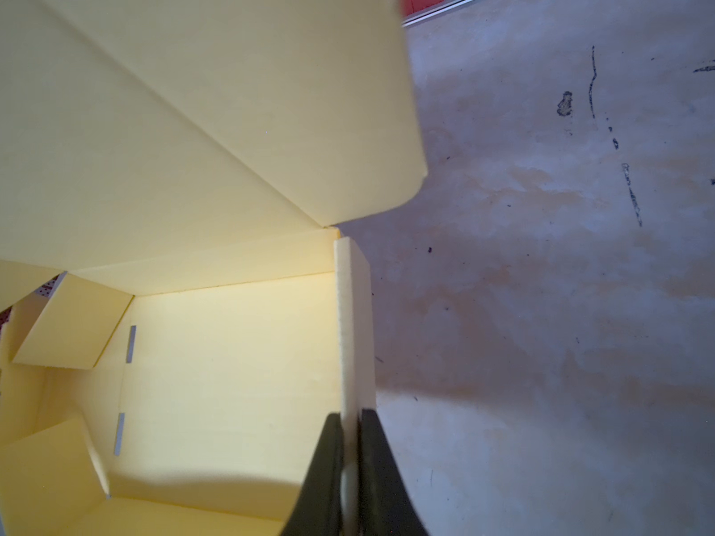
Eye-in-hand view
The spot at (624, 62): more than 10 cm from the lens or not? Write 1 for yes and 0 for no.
1
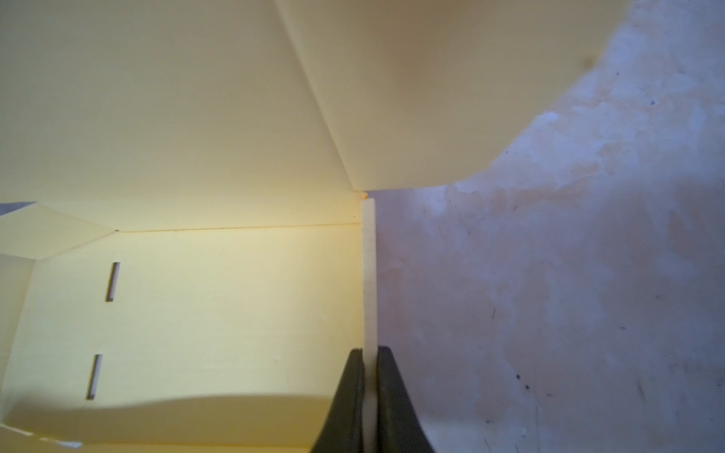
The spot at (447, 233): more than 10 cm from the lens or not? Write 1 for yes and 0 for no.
1
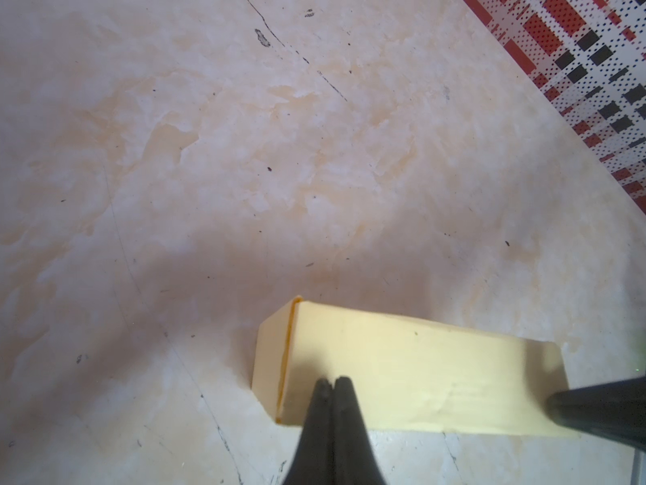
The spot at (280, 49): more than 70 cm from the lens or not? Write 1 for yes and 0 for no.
0
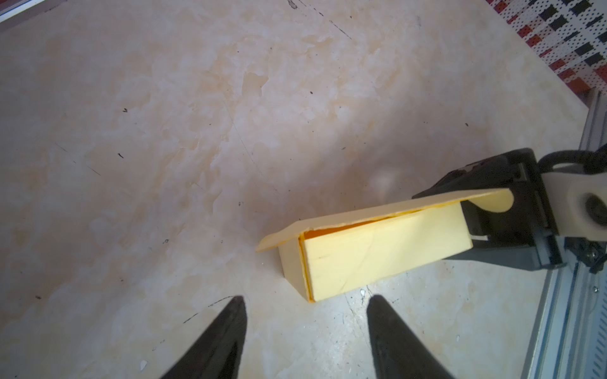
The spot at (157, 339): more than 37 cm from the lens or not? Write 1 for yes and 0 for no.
0
